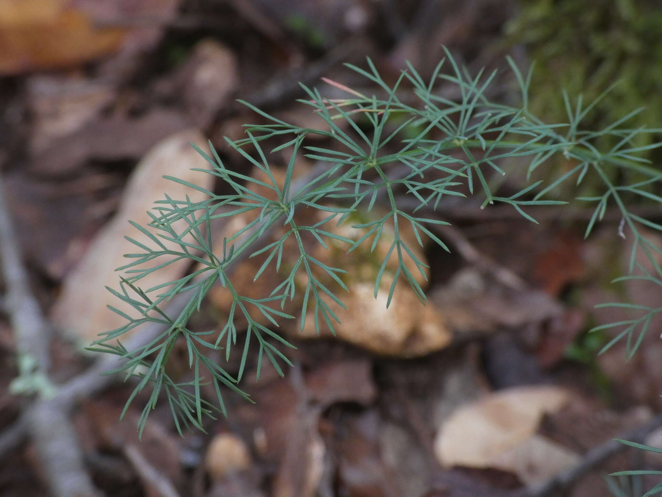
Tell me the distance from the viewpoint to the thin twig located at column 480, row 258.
about 26.4 cm
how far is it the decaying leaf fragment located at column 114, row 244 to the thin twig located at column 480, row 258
about 11.7 cm
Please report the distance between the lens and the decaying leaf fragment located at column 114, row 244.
about 26.0 cm
